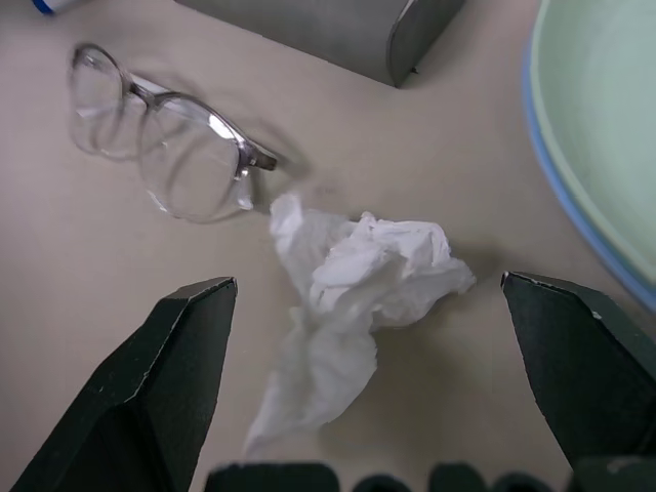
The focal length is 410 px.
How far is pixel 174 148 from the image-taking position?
18.1cm

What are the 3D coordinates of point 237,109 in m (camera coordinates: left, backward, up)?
(0.038, -0.178, 0.060)

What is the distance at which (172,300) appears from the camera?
7.9 cm

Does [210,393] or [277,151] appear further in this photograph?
[277,151]

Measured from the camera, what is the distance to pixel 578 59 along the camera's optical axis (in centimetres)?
13.3

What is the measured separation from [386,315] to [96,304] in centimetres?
12.1

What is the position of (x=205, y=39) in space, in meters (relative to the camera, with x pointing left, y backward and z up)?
(0.058, -0.199, 0.102)

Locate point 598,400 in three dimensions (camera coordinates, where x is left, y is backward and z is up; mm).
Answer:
(-48, -69, -27)

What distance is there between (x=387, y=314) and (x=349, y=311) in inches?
0.57

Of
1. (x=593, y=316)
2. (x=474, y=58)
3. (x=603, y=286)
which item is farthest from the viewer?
(x=474, y=58)

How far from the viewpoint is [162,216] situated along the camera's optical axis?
0.170 meters

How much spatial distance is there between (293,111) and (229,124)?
2.9 centimetres

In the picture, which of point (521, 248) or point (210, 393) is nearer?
point (210, 393)

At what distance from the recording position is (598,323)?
6.9 cm

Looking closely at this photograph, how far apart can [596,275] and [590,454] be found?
5.7cm

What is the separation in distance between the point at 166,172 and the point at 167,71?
59 mm

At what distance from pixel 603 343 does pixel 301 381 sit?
0.068 meters

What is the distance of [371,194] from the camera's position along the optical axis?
14.3 centimetres

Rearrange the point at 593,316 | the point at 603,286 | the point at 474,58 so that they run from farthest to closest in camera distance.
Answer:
the point at 474,58, the point at 603,286, the point at 593,316

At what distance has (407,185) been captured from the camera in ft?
0.459

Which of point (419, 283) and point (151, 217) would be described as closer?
point (419, 283)

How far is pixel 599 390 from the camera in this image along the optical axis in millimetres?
69

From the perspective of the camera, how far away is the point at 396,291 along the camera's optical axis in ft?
0.356
